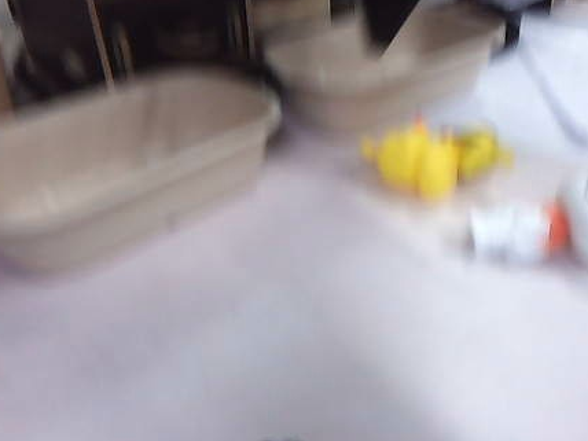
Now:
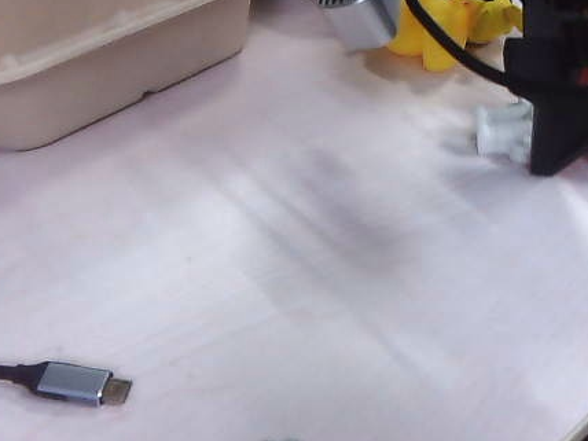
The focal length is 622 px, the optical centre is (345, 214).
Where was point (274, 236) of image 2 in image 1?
[287, 354]
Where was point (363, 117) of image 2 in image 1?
[367, 240]
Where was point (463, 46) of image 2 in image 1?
[454, 179]
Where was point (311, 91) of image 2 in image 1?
[319, 217]
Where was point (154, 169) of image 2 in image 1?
[176, 292]
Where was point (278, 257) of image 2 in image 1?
[291, 374]
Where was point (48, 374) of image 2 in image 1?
out of view
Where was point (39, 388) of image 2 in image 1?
out of view
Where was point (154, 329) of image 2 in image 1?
out of view
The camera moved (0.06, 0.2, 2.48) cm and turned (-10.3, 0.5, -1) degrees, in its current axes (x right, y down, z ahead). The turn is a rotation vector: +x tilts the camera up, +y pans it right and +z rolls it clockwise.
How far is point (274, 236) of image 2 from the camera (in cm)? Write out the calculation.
Match in image 1: (287, 354)
Lens distortion: small
Corrected for the turn = (287, 354) rotated by (10.3, -0.5, 1) degrees = (282, 239)
Disparity in x = 282 - 274 = 8 px, too small to triangulate
Depth by eye ≈ 25.3 cm
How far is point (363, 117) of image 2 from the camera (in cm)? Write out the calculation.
Match in image 1: (367, 240)
Lens distortion: small
Corrected for the turn = (367, 240) rotated by (10.3, -0.5, 1) degrees = (362, 128)
Disparity in y = 128 - 117 = 11 px
Pixels from centre = 128 - 214 = -86 px
Depth = (focal length * move down - pixels from centre * move ahead) / disparity = (622 * 0.2 - (-86) * 2.48) / 11 = (124.4 - (-213.28)) / 11 = 337.68 / 11 = 30.7 cm
